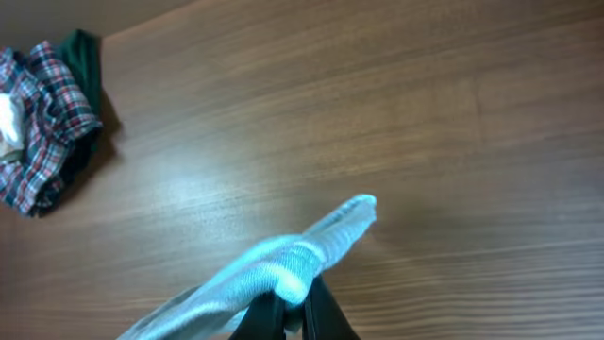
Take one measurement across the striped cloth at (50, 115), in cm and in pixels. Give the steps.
Actual size: about 30.3 cm
Edges: (50, 45), (50, 206)
Apparent size = 206 - 45 = 161 px
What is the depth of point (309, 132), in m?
0.455
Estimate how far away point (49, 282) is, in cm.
54.4
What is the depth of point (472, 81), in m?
0.403
